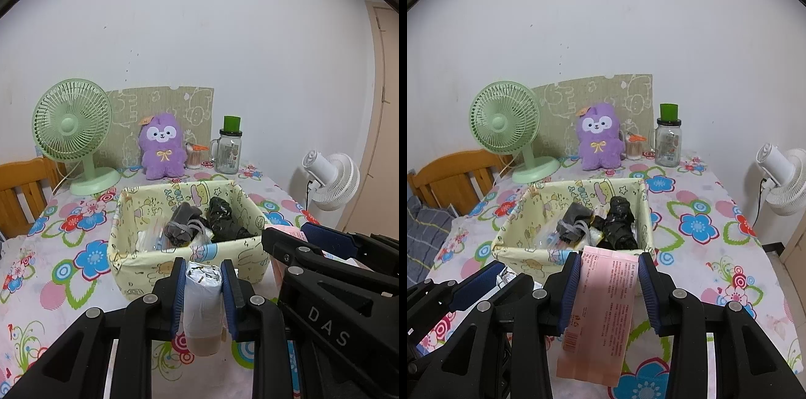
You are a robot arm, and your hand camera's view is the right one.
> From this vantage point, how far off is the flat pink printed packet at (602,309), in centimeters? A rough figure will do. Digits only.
10
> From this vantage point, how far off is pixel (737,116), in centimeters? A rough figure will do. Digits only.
54
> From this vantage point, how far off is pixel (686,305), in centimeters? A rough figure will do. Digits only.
7
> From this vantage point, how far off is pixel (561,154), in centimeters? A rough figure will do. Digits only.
70
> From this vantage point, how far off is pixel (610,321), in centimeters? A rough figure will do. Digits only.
10
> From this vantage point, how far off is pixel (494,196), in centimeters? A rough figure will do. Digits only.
51
